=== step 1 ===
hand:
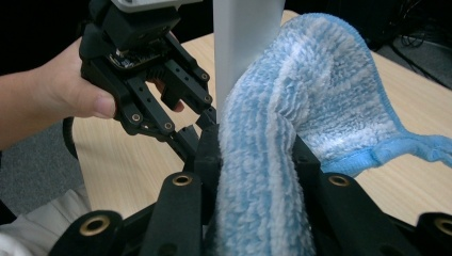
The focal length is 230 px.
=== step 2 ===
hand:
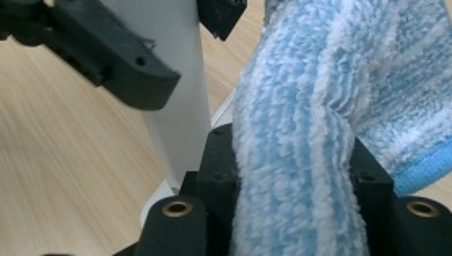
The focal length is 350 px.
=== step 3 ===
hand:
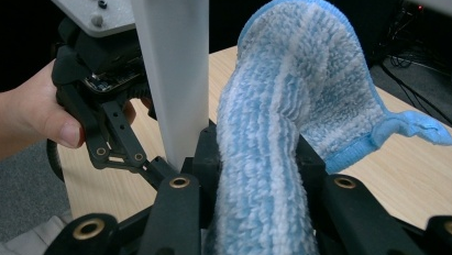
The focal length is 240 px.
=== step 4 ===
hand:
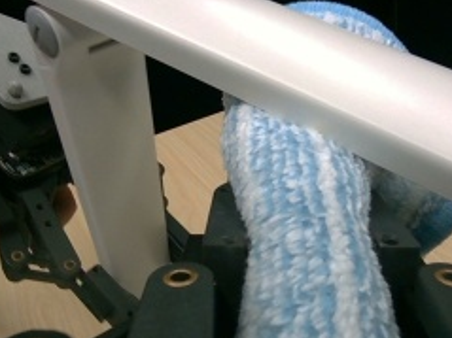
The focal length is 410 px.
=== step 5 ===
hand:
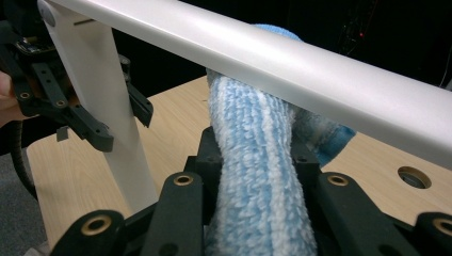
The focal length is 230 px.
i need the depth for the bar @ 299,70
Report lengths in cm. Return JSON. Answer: {"answer_cm": 7.9}
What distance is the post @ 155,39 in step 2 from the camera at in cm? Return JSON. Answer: {"answer_cm": 12.1}
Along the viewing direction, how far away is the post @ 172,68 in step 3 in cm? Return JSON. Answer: {"answer_cm": 11.5}
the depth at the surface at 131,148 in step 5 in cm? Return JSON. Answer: {"answer_cm": 22.6}
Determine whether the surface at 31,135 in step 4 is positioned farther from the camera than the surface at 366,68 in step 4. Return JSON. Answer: {"answer": true}
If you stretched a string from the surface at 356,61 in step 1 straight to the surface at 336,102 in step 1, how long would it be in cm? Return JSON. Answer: {"answer_cm": 2.0}
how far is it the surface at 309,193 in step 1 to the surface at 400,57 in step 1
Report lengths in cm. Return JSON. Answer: {"answer_cm": 196.1}
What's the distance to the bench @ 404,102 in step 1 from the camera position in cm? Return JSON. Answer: {"answer_cm": 40.1}
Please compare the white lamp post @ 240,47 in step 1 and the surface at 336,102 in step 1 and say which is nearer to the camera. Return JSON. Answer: {"answer": "white lamp post @ 240,47 in step 1"}
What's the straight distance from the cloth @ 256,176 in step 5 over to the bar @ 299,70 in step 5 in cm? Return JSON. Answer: {"answer_cm": 3.9}
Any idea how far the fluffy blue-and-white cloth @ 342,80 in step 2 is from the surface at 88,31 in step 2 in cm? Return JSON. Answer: {"answer_cm": 7.0}
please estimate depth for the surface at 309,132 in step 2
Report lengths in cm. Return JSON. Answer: {"answer_cm": 7.7}
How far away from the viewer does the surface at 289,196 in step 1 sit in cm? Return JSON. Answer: {"answer_cm": 6.4}
